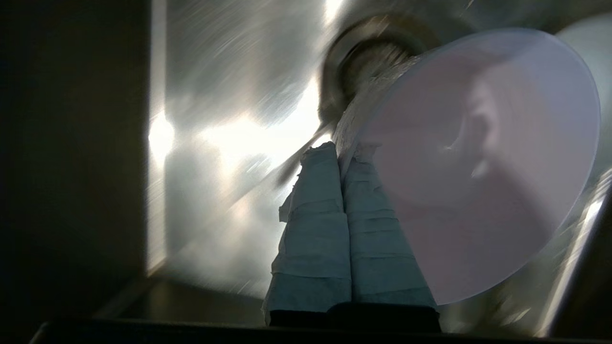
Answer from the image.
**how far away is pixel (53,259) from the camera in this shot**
25 centimeters.

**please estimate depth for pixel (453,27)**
29 centimeters.

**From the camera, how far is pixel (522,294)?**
34 centimeters.

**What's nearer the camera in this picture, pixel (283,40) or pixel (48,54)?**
Pixel (48,54).

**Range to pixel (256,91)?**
33 centimeters.

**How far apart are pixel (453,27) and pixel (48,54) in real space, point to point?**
34 centimeters.

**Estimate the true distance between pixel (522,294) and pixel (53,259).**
46 centimeters.

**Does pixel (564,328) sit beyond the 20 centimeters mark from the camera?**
Yes.

